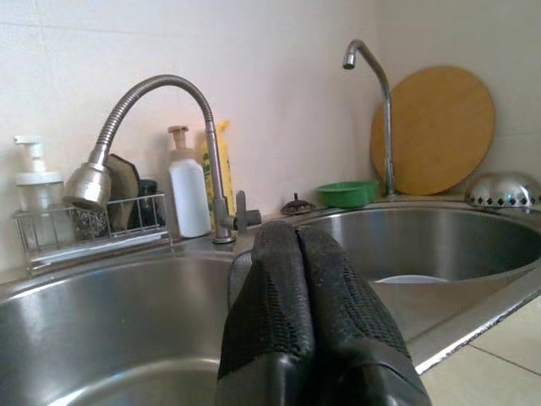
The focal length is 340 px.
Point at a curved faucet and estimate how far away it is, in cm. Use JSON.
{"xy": [356, 46], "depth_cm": 61.2}
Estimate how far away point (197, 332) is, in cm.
47.4
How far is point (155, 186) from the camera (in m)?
0.563
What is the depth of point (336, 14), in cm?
79.5
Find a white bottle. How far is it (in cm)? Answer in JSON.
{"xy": [184, 171], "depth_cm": 55.4}
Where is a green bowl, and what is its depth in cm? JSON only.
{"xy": [344, 194], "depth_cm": 69.4}
